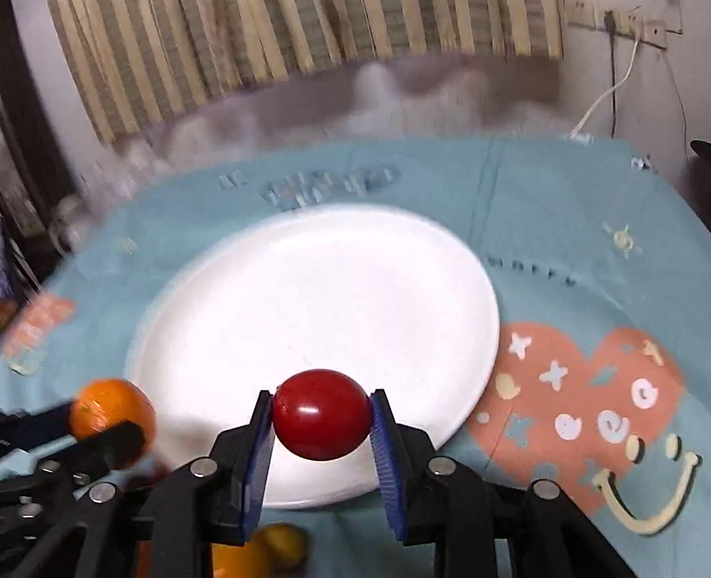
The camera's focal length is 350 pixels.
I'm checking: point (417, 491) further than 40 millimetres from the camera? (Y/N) Y
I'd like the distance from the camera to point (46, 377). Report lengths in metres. 0.264 metres
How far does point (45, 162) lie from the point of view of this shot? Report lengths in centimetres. 96.2 centimetres
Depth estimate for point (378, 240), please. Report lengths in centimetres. 29.7 centimetres
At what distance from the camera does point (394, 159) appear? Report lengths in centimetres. 43.7 centimetres
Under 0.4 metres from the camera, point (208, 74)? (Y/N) N
